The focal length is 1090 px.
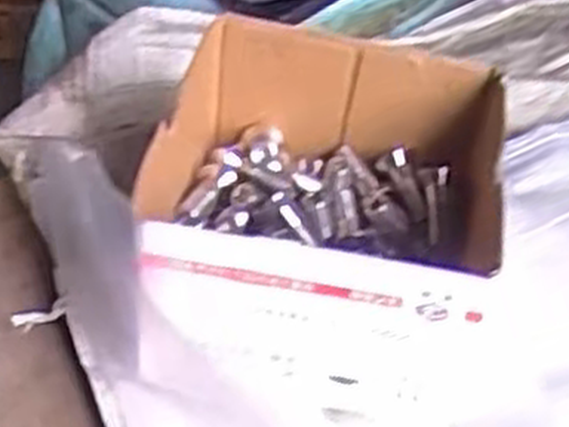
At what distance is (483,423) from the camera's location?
39.5cm

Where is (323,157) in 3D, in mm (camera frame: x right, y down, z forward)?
(19, -26, 510)

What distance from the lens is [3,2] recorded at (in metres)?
1.080

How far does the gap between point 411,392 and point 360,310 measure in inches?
1.80

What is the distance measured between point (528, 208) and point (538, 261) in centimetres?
3.7

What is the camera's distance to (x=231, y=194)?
48.0cm

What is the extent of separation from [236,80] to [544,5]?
0.286 metres

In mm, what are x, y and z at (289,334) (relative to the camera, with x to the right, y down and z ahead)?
(2, 45, 405)

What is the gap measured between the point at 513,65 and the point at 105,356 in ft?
0.983

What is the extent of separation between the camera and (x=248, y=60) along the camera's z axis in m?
0.486

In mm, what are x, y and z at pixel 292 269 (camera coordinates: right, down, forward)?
(3, 19, 378)

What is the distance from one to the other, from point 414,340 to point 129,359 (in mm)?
111

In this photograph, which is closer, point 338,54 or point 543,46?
point 338,54

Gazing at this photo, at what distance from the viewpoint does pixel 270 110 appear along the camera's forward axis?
50.4cm

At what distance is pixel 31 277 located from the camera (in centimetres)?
52.1

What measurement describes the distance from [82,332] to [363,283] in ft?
0.438

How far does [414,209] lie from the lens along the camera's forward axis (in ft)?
1.565

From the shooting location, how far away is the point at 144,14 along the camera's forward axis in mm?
631

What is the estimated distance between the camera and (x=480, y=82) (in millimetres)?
474
